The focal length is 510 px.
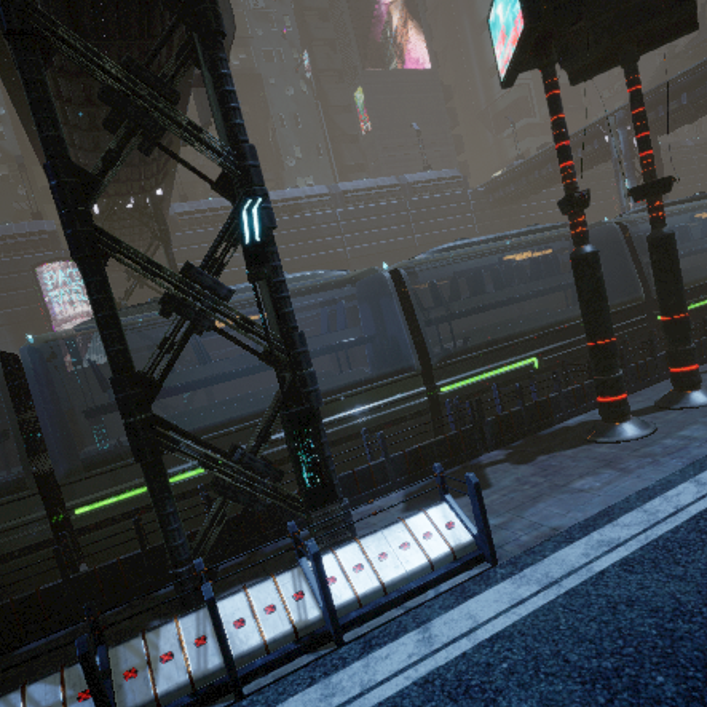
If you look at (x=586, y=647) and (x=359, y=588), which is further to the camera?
(x=359, y=588)

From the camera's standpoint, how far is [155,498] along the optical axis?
754 centimetres

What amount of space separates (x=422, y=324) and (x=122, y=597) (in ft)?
27.9

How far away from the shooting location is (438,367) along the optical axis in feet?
41.7

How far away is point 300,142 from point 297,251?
19061 mm

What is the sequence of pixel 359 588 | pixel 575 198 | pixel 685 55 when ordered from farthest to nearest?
pixel 685 55 > pixel 575 198 > pixel 359 588

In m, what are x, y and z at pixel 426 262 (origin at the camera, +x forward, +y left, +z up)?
(41.07, -5.94, 7.16)

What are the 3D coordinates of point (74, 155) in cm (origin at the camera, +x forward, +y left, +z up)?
(1568, 818, 576)

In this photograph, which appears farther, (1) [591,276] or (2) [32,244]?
(2) [32,244]

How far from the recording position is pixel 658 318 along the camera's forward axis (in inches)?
626

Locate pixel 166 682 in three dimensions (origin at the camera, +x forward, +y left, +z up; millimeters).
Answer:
(5406, 2007, -3560)

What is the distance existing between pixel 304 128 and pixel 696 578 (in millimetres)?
52145

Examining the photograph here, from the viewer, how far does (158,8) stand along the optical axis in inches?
396

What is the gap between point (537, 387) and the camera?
1317 centimetres

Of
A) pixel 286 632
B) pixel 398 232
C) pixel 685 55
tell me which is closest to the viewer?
pixel 286 632

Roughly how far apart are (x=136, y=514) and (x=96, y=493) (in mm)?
985

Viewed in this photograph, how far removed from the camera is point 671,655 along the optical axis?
4.40m

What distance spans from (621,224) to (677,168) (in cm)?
4728

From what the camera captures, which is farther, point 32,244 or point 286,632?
point 32,244

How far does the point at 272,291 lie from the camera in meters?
8.17

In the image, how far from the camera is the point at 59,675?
5.44 m

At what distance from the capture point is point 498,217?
4371cm

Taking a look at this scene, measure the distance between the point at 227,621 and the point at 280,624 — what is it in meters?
0.62
